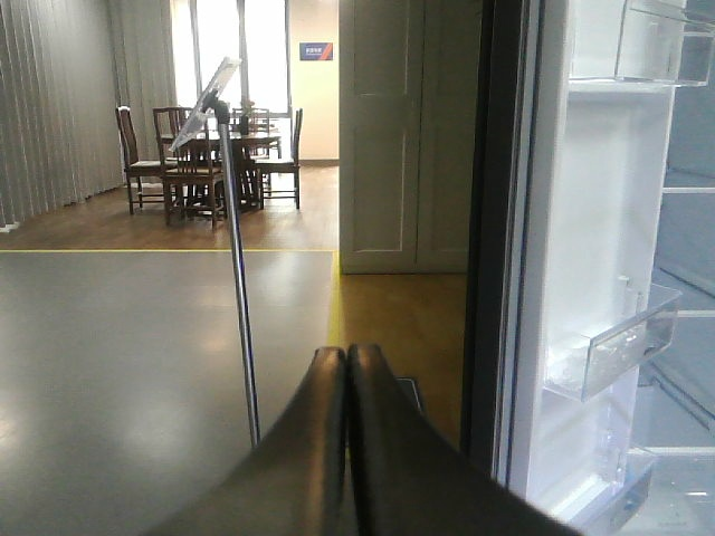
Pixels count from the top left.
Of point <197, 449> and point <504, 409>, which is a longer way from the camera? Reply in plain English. The farther one is point <197, 449>.
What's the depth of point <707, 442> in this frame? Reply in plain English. Roughly 0.98 metres from the viewpoint.
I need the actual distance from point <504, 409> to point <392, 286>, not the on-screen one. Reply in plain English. About 2.53 metres apart.
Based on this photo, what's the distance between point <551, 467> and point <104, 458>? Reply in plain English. ~1.43 metres
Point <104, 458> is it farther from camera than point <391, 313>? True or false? false
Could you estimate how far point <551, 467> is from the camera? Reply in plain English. 0.81 metres or so.
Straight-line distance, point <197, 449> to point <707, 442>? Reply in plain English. Just about 1.38 metres.
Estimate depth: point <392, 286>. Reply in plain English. Close to 3.24 metres.
